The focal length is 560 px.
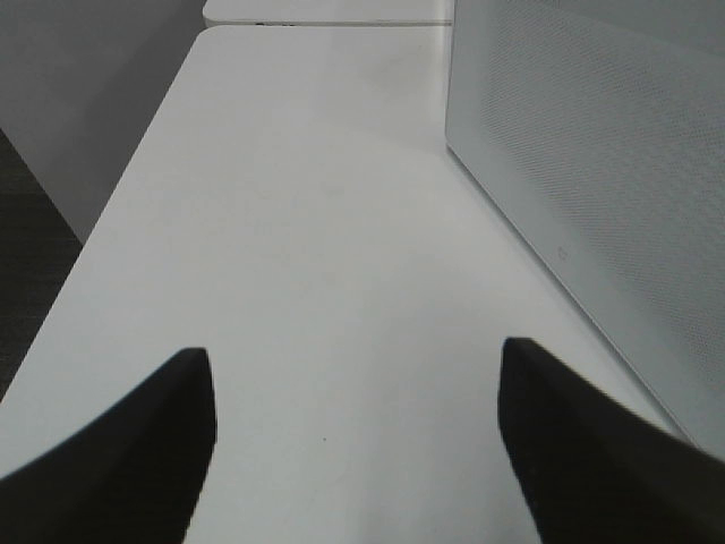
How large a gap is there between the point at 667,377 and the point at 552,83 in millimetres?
197

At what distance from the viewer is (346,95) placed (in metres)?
0.623

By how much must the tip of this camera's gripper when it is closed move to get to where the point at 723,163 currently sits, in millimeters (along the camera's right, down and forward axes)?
(162, -69, 131)

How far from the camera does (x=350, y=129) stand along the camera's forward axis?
58.4cm

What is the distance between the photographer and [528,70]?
1.240 ft

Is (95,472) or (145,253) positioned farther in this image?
(145,253)

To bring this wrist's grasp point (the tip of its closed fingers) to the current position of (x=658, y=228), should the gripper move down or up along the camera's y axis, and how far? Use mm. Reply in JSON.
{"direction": "up", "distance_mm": 42}

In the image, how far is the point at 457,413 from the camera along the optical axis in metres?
0.378

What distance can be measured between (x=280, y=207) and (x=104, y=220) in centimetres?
16.3

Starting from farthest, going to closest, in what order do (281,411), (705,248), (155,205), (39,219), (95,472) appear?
(39,219) → (155,205) → (281,411) → (705,248) → (95,472)

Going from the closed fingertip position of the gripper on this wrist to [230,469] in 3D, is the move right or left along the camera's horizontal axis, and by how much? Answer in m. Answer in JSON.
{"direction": "left", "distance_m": 0.084}

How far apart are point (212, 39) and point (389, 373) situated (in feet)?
1.720

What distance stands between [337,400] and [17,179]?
76.16 inches

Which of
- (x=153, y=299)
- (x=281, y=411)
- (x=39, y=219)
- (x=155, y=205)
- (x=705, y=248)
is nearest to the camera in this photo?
(x=705, y=248)

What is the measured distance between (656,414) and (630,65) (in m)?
0.225

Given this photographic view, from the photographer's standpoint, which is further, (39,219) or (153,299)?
(39,219)

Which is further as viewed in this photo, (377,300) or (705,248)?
(377,300)

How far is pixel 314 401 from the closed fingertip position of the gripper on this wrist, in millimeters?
282

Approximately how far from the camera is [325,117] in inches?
23.60

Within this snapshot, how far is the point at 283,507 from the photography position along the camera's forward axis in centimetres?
34.7

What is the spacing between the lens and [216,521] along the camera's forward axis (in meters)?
0.344

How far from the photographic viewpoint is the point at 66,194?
1161 millimetres

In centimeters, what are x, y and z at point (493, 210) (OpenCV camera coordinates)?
(11.8, -3.3, 49.6)

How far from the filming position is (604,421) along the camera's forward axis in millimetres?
85

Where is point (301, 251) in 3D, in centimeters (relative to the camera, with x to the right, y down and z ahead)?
(-5.0, 0.3, 48.1)

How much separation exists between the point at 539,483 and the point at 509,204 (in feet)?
1.278

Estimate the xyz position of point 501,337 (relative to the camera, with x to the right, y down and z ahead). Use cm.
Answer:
(10.4, 6.6, 41.4)
